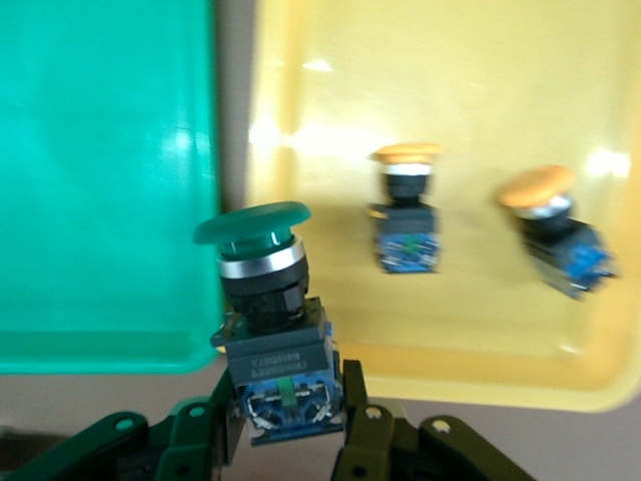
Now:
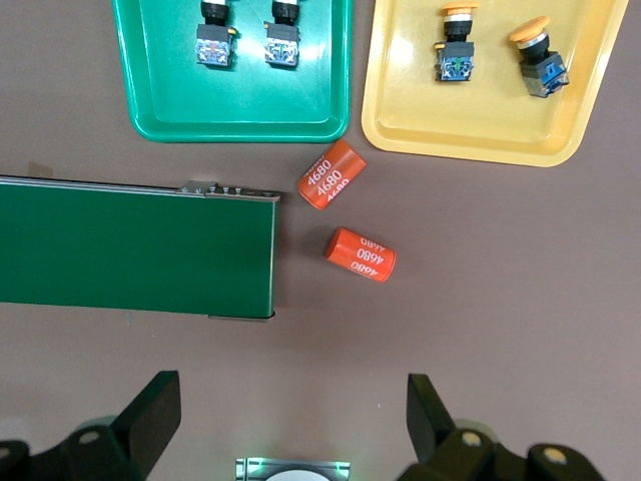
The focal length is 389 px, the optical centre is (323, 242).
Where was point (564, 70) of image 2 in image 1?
[604, 254]
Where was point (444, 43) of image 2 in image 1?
[385, 209]
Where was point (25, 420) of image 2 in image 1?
out of view
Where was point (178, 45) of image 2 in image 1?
out of view
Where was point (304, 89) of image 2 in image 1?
[153, 278]
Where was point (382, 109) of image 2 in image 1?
hidden
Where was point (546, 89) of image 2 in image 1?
[574, 284]
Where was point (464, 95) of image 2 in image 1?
[428, 288]
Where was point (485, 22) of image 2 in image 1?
[456, 169]
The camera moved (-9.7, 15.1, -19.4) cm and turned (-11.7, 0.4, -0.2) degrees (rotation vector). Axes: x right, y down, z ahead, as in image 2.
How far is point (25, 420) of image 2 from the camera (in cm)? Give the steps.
Same point in image 1: out of view, so can't triangulate
Depth ~ 62.6 cm
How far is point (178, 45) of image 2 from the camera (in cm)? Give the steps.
Same point in image 1: out of view, so can't triangulate
Depth ~ 43.9 cm
